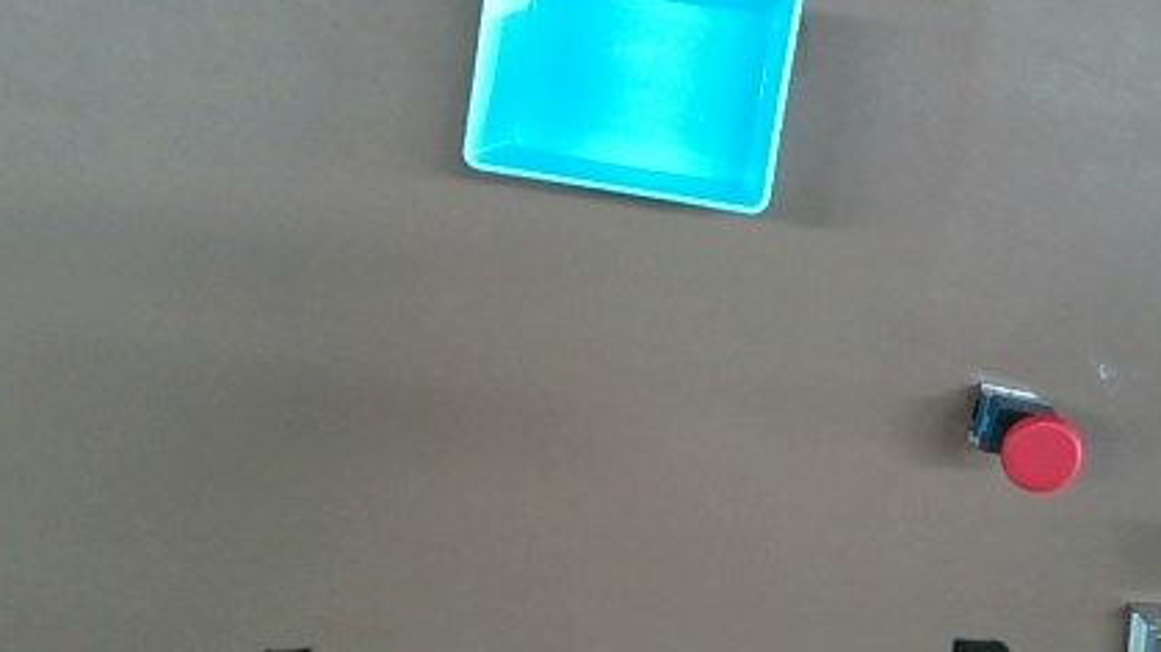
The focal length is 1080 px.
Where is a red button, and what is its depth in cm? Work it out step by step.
Position in the image: (1040, 448)
Endpoints: (1002, 454), (1082, 454)
Size in the image = 1082 - 1002 = 80 px
Real size ~ 3.8 cm
Depth = focal length * real size / size in the image = 1080 * 3.8 / 80 = 51.3 cm
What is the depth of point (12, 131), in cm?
56.6
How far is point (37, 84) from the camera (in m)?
0.56
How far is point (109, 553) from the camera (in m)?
0.59
